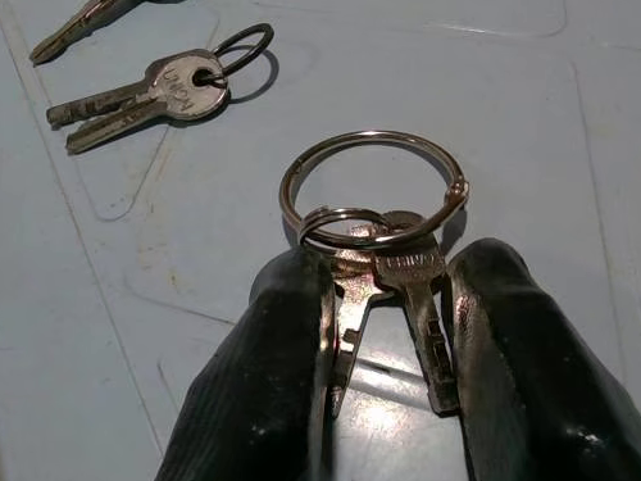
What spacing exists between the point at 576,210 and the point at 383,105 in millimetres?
55

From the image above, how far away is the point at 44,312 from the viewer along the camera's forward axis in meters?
0.111

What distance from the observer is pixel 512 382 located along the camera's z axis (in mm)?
70

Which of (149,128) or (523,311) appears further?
(149,128)

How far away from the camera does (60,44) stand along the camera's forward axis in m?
0.165

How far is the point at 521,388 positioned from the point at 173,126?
0.110 m

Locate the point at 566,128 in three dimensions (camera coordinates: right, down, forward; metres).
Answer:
(0.061, -0.028, 0.126)

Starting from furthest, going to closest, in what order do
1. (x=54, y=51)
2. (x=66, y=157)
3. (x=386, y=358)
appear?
(x=54, y=51) > (x=66, y=157) > (x=386, y=358)

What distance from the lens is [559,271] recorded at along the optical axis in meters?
0.103

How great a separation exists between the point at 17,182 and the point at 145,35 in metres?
0.062

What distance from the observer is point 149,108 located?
5.53 inches

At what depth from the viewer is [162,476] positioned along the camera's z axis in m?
0.062

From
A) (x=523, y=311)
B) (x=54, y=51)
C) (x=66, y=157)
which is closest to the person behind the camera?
(x=523, y=311)

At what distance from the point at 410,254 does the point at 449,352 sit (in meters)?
0.023

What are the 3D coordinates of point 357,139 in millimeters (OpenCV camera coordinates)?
(9, -25, 129)

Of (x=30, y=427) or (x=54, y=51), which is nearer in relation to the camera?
(x=30, y=427)

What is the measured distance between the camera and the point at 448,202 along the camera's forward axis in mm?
115

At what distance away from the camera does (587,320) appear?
0.097 meters

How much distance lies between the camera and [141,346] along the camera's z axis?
104 millimetres

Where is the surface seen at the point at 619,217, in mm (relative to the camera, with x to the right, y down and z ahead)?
(65, -5, 110)

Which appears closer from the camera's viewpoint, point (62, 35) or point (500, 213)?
point (500, 213)

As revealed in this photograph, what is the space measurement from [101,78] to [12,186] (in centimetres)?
4.2

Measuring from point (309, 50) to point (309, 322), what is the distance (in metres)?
0.097
